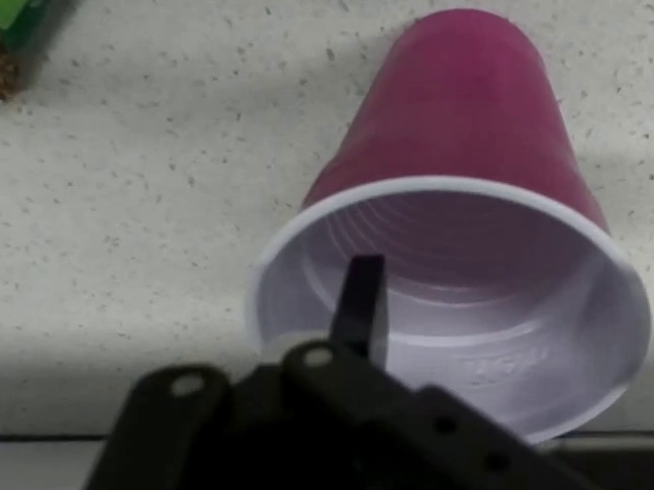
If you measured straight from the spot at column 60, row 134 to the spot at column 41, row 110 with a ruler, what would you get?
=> Approx. 1.1 cm.
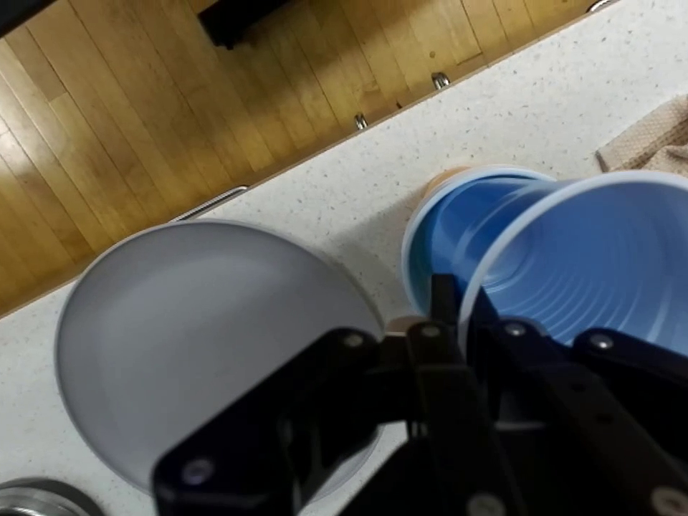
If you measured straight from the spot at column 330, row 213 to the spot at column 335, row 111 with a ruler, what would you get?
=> Approx. 76.7 cm.
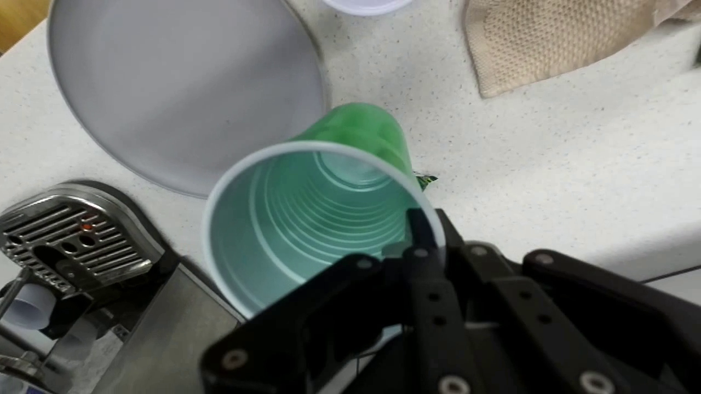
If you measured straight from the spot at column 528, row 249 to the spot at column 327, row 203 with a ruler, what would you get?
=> Approx. 37.4 cm.
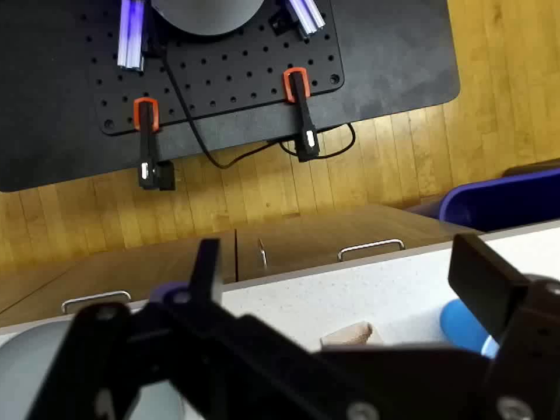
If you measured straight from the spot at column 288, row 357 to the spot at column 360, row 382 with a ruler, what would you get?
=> Approx. 1.5 cm.
